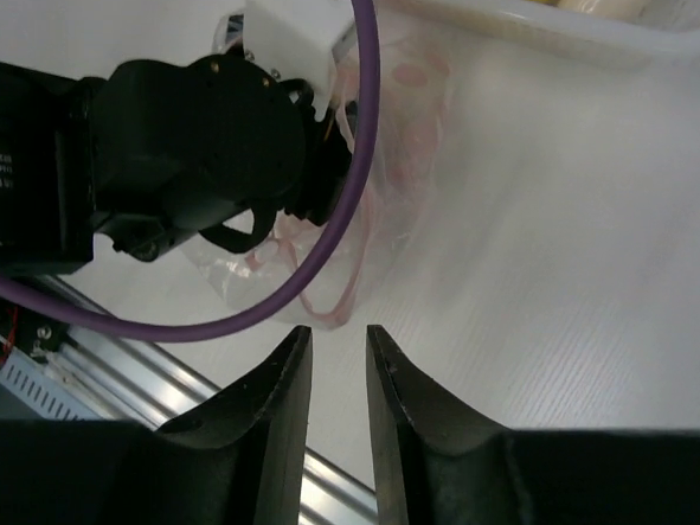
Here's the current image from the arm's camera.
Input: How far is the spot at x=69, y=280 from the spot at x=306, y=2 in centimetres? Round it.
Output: 40 centimeters
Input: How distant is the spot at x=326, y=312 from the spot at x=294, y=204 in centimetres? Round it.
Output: 13 centimeters
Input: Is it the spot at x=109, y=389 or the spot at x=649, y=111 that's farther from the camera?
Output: the spot at x=109, y=389
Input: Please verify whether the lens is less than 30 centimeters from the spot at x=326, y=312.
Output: no
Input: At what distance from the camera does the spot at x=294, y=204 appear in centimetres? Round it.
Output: 30 centimeters
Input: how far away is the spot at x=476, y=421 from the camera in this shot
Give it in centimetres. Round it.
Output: 8 centimeters
